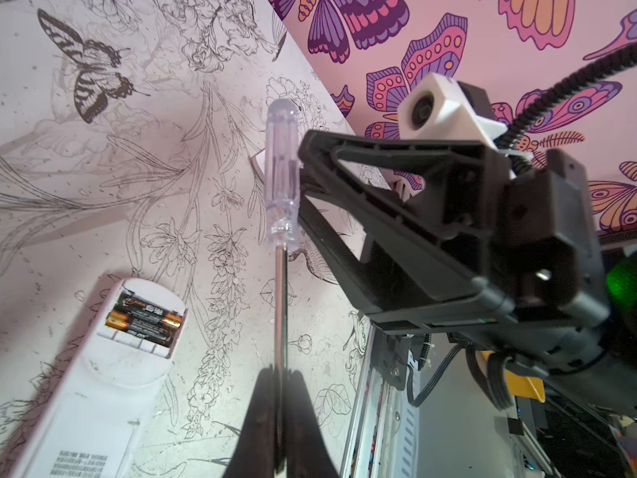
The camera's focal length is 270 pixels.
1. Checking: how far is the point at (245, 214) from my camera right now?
28.0 centimeters.
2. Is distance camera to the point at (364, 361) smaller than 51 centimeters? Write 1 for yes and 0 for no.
1
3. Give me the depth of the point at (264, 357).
25.2 centimeters.
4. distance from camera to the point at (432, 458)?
41.0 centimeters.
